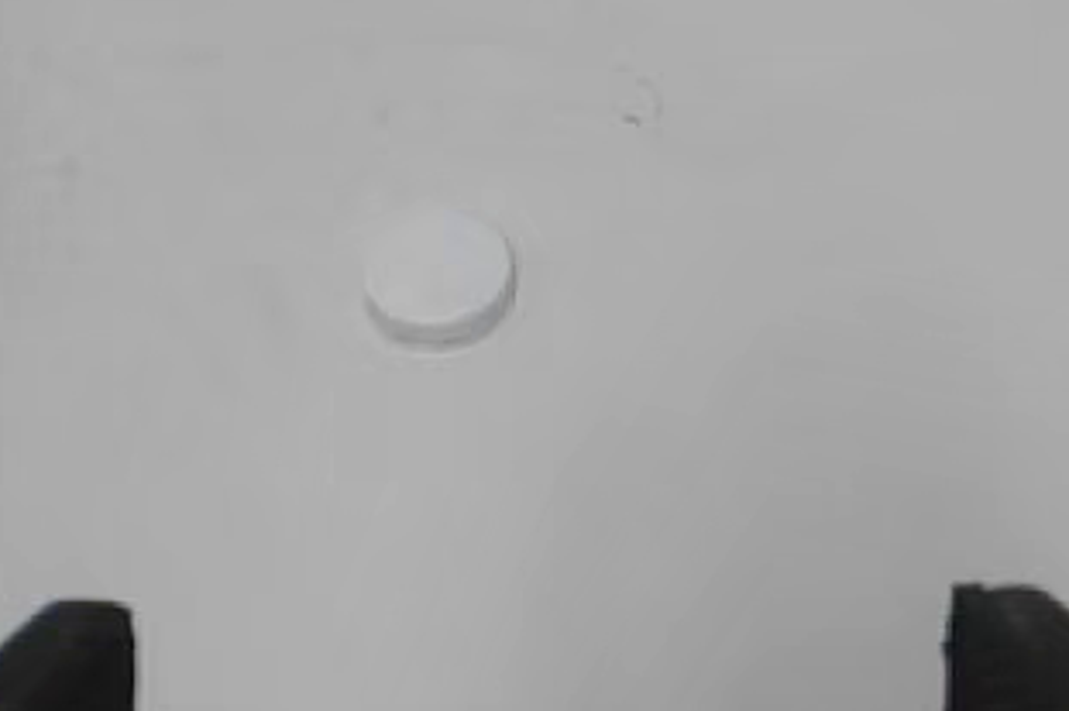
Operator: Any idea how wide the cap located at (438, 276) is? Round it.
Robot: about 4 cm
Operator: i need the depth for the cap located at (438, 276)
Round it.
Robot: about 43 cm
